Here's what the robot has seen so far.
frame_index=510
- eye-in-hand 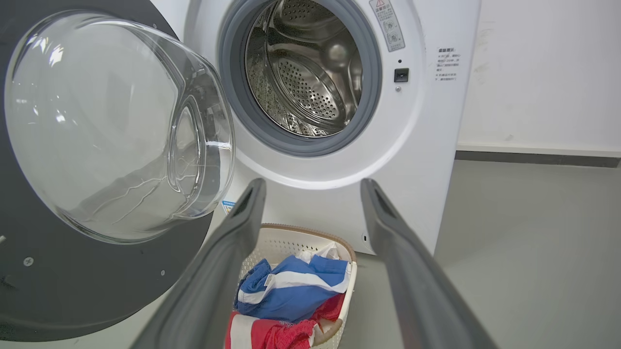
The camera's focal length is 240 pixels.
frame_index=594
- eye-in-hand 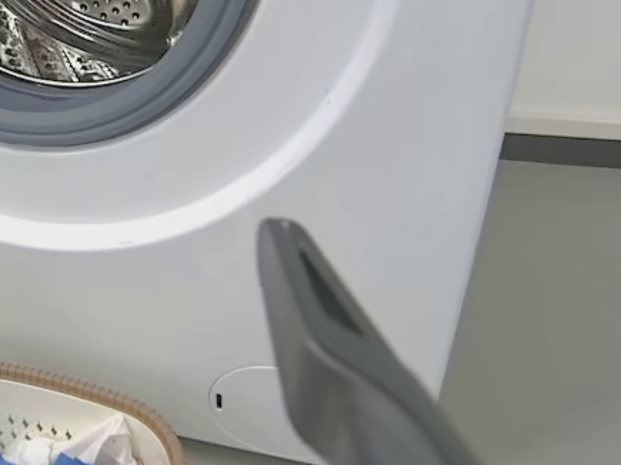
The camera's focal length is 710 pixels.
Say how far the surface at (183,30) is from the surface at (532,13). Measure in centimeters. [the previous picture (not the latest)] 98.1 centimetres.
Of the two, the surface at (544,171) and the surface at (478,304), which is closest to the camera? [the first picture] The surface at (478,304).
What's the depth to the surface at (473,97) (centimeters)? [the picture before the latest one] 86.6 centimetres.
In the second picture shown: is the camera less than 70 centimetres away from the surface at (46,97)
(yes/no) Yes.
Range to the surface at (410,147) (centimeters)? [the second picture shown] 43.7 centimetres.
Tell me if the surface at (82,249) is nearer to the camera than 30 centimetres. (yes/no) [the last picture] No.
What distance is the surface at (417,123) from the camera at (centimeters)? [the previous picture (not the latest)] 41.0 centimetres.
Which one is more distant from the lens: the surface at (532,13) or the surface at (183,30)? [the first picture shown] The surface at (532,13).
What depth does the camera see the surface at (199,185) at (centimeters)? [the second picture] 48.5 centimetres.
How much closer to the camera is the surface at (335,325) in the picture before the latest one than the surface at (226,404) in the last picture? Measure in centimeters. 21.0 centimetres.
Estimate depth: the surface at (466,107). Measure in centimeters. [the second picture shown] 42.0 centimetres.
